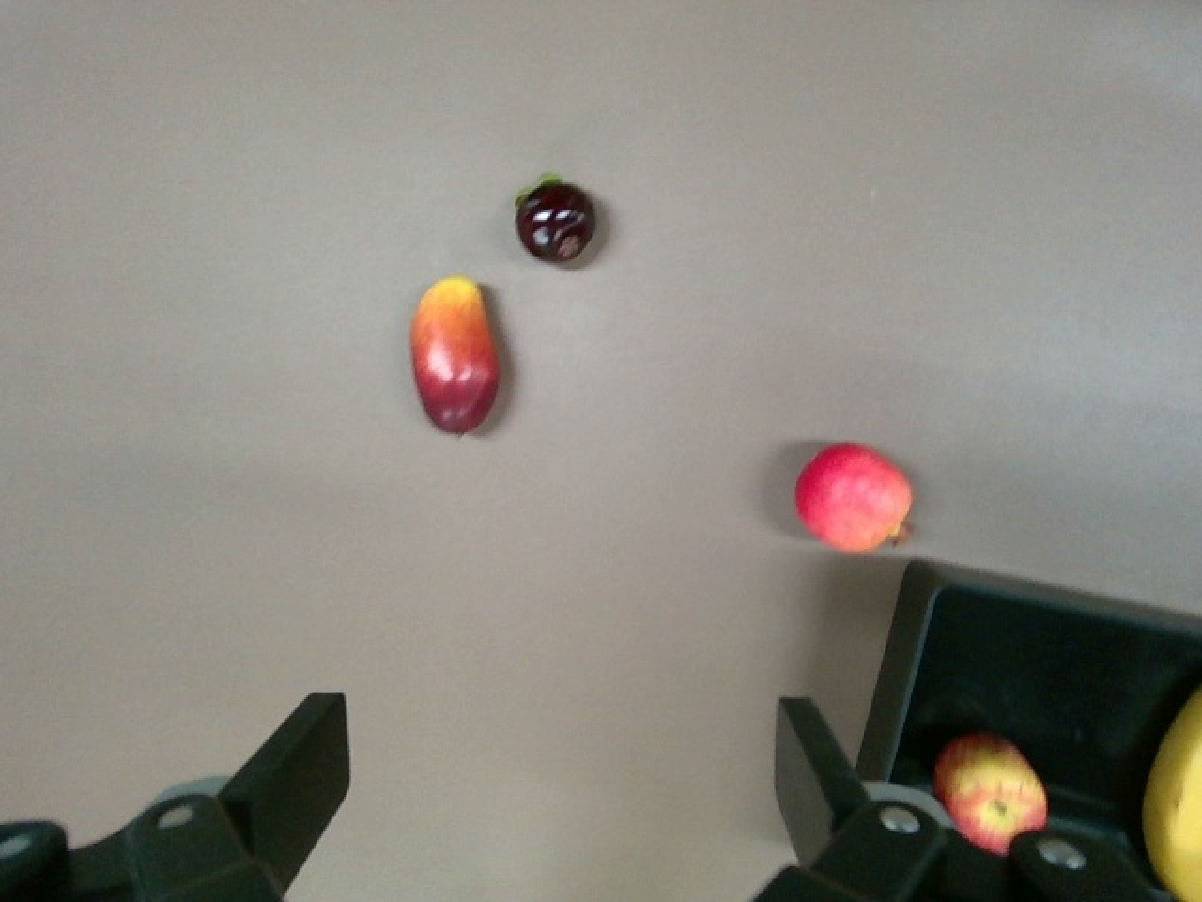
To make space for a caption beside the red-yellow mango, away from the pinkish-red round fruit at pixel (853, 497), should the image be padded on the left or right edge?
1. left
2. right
1
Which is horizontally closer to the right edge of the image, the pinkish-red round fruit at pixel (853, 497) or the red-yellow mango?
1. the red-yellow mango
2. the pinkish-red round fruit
2
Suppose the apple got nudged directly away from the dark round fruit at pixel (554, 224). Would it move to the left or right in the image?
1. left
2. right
2
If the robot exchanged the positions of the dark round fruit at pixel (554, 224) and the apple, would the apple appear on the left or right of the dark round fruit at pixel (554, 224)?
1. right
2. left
2
